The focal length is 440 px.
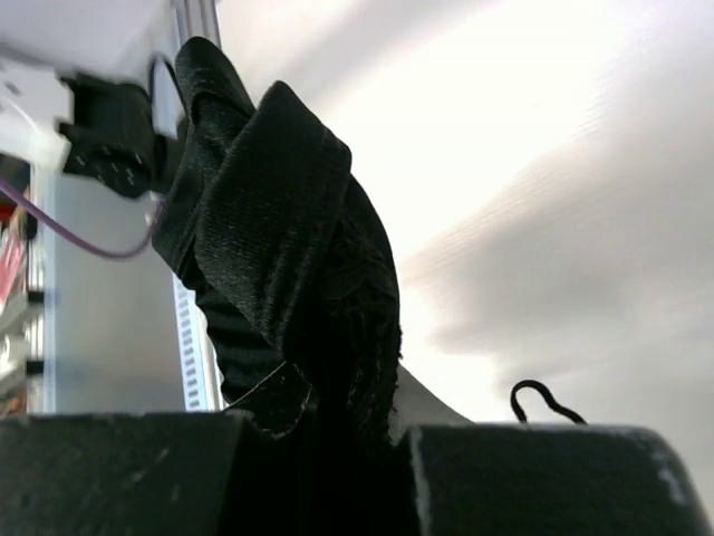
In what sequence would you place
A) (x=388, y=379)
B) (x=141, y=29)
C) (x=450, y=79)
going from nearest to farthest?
(x=388, y=379) < (x=450, y=79) < (x=141, y=29)

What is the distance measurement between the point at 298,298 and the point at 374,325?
0.014m

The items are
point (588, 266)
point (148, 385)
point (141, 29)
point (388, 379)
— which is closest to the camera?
point (388, 379)

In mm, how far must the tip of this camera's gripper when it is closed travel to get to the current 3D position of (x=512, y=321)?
153

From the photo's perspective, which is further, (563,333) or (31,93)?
(31,93)

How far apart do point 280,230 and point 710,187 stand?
0.769 ft

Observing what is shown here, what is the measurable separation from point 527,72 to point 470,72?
0.134 ft

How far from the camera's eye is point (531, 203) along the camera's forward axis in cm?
26.7

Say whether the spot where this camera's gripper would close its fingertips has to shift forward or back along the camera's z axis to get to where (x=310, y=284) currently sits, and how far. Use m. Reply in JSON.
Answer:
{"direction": "back", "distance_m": 0.070}

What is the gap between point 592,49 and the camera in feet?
0.839

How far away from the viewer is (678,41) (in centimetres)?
23.0

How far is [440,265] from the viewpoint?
30.0 centimetres

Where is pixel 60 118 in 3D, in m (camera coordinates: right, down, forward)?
(-0.232, -0.120, 0.338)

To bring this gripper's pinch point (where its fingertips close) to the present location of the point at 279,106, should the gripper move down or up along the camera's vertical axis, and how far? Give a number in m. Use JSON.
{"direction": "up", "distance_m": 0.055}

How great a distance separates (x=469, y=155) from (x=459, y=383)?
0.499 feet

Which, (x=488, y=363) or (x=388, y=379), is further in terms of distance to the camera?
(x=488, y=363)

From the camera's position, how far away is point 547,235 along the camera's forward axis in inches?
10.20

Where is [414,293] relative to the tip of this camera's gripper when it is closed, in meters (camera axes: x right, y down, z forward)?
(0.044, -0.005, 0.161)

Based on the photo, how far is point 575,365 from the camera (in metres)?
0.241

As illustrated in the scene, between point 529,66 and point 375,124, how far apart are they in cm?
12.1

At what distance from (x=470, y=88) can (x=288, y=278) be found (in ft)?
0.900

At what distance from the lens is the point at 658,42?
0.236 meters

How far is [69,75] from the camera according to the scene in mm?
356

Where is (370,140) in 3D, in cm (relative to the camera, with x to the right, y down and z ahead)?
(1.1, -10.6, 35.2)

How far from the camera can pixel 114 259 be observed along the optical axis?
1.955 ft

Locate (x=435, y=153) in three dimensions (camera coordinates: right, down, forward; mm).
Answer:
(56, -85, 313)
